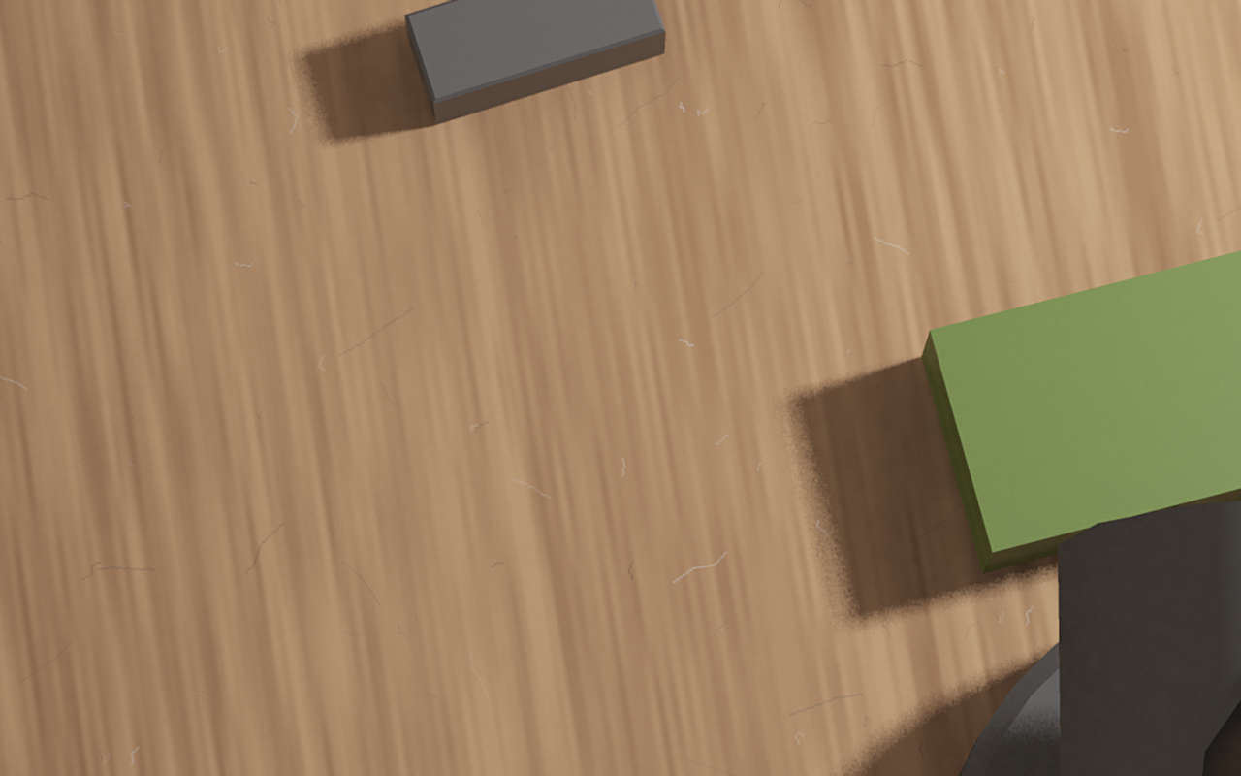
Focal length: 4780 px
the camera and the block seen at (524, 48) less than 0.41 metres apart? Answer: No.
what is distance between the block seen at (524, 48) and point (223, 372) Answer: Approx. 0.093 metres.
What's the depth of point (941, 413) in this frame? Answer: Approx. 0.995 metres.
please estimate depth for point (1235, 312) Answer: Approx. 0.981 metres.
Between point (1077, 28) and point (1112, 498), what's the distance? Answer: Approx. 0.110 metres.
Could you estimate how far point (223, 372) is from the camera? Answer: Approx. 1.003 metres.
